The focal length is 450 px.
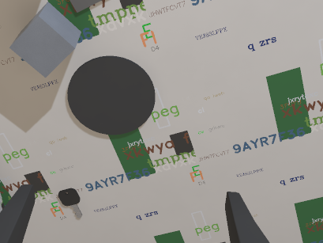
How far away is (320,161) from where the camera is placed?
518mm

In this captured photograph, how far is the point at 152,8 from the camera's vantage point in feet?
1.379

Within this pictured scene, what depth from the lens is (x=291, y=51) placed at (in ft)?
1.466

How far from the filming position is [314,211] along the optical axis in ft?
1.832

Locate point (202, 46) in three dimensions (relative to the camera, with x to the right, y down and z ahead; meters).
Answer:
(0.040, -0.074, 0.442)

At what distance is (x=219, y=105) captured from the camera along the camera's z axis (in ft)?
1.566

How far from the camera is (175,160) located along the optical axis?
51.4 cm

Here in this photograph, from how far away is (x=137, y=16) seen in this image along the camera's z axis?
42.4 centimetres

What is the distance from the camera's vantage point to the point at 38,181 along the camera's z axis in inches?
20.72

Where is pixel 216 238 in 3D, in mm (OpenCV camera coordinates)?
(70, 149, 580)

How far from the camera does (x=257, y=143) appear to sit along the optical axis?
0.504 meters

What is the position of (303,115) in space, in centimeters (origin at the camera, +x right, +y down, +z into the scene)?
(15.1, -0.7, 48.6)
